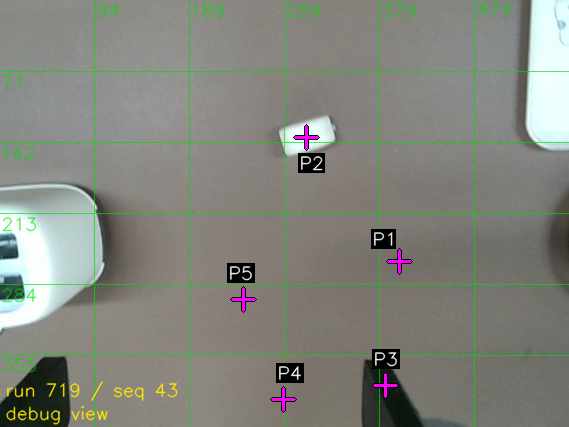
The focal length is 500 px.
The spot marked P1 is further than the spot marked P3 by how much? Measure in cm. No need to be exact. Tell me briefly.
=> 51 centimetres behind.
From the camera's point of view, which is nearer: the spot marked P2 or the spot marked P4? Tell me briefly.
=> The spot marked P2.
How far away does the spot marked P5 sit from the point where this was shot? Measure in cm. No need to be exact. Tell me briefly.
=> Estimated at 65 centimetres.
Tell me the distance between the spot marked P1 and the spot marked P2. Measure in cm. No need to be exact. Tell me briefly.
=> About 20 centimetres, straight-line.
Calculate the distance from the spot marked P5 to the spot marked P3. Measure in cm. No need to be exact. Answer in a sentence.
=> It comes to 52 centimetres.
